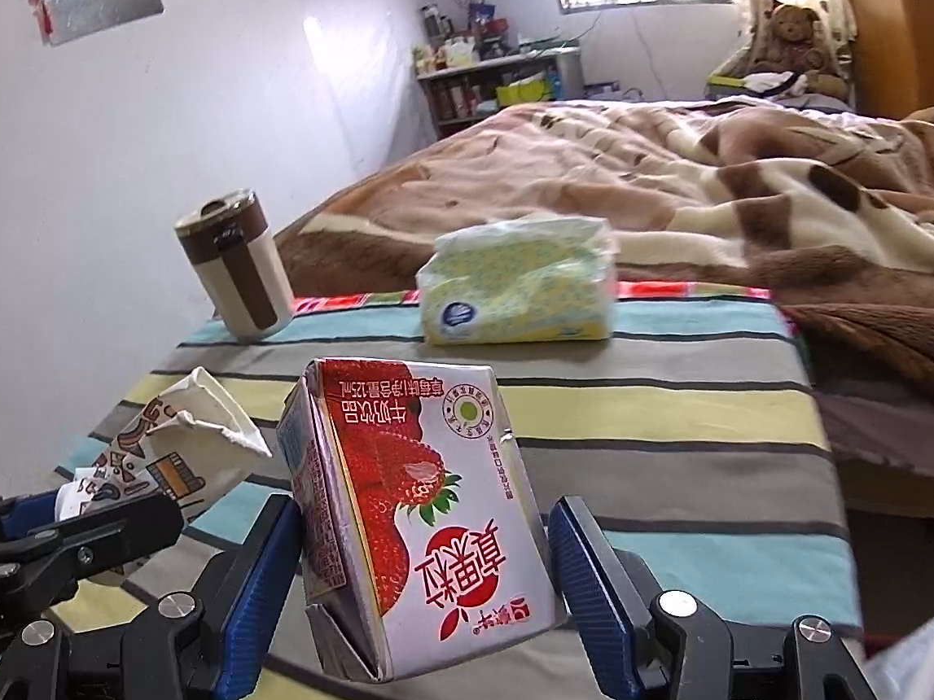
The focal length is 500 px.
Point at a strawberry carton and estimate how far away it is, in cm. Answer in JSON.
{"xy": [420, 527], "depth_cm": 10.4}
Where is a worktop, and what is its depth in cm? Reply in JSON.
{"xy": [677, 413], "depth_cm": 24.9}
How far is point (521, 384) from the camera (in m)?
0.307
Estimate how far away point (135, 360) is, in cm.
119.5
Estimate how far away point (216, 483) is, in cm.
16.1
